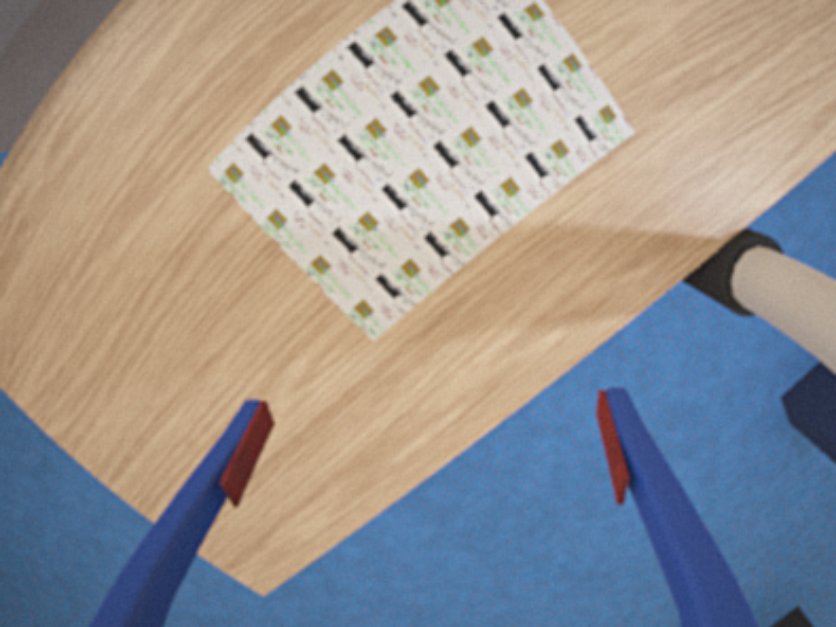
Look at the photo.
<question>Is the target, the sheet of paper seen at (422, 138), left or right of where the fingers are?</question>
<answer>Left</answer>
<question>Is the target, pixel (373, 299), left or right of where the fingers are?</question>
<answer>Left</answer>
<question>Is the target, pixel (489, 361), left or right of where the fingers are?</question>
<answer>Right</answer>
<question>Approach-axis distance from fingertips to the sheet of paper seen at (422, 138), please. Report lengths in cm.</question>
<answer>28.7 cm</answer>
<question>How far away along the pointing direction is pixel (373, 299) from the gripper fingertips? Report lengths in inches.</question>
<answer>10.2 in</answer>
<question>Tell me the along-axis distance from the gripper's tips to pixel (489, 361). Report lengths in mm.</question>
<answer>268 mm</answer>
